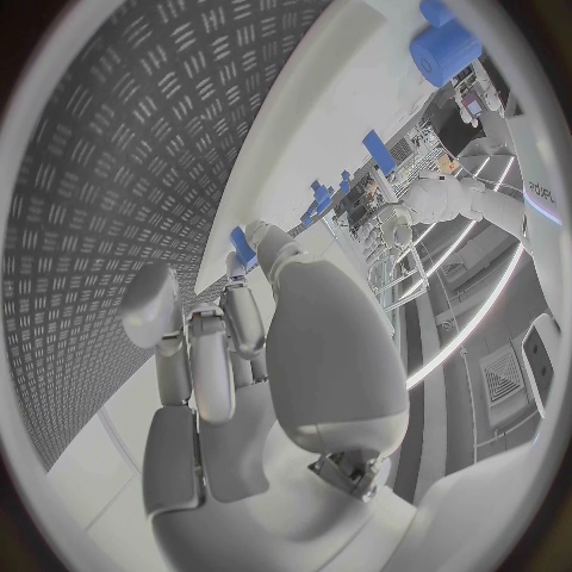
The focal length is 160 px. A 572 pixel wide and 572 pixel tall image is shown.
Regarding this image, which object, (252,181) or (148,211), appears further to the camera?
(252,181)

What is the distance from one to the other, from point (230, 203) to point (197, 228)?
0.024 meters

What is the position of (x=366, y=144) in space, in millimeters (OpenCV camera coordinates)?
(78, -103, 113)

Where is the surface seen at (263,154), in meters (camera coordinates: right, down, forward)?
(-0.007, -0.047, 0.063)

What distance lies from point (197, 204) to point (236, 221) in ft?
0.109

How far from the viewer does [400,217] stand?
358 millimetres

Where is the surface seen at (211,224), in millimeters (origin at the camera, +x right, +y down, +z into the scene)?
(-44, -32, 96)

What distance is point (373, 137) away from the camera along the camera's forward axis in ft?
0.348

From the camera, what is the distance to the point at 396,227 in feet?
1.216

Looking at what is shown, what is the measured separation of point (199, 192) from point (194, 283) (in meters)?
0.097

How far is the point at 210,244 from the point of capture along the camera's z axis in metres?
0.107

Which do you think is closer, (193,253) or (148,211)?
(148,211)

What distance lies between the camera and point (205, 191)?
68 millimetres

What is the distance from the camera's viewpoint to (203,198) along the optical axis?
7.1cm

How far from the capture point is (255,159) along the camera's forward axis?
6.4 cm

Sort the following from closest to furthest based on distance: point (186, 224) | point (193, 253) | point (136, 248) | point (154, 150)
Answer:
point (154, 150), point (136, 248), point (186, 224), point (193, 253)

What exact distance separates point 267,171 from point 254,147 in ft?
0.039

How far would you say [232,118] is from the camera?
0.046 meters

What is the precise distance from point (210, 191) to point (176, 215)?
0.063ft

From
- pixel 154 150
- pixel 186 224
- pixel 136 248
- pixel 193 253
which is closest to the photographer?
pixel 154 150

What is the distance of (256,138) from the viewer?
5.7cm

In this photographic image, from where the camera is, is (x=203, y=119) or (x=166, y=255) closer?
(x=203, y=119)

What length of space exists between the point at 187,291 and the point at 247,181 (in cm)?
11.3
